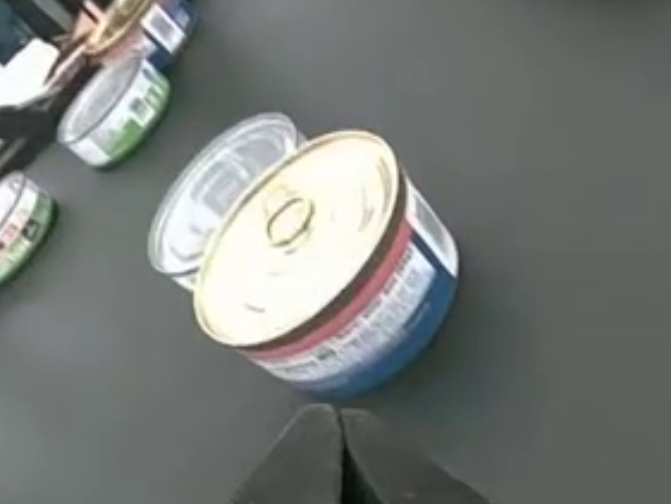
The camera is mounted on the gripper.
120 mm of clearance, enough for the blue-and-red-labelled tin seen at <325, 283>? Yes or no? Yes
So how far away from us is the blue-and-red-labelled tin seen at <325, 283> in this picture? Approx. 231 mm
